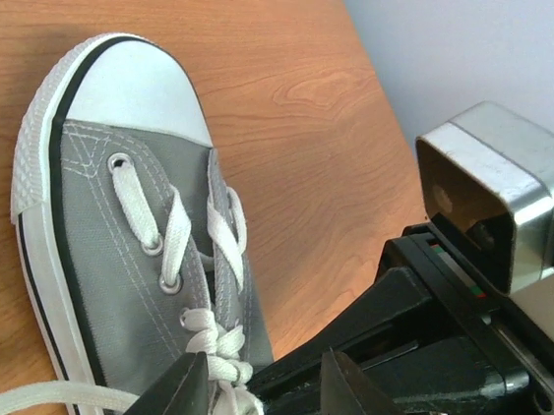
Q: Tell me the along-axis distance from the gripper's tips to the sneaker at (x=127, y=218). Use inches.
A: 2.4 inches
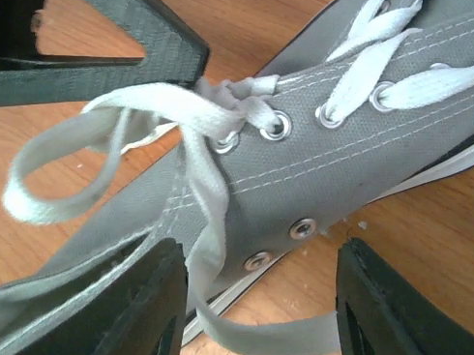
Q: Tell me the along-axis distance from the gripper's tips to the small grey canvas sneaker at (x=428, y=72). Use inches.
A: 1.2 inches
